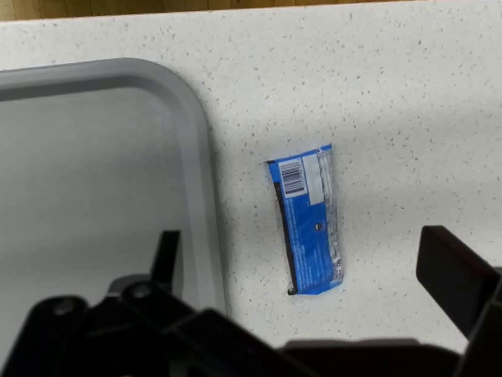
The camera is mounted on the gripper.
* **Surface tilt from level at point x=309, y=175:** 9°
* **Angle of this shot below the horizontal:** 67°
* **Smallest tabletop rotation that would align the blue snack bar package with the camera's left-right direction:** 80°
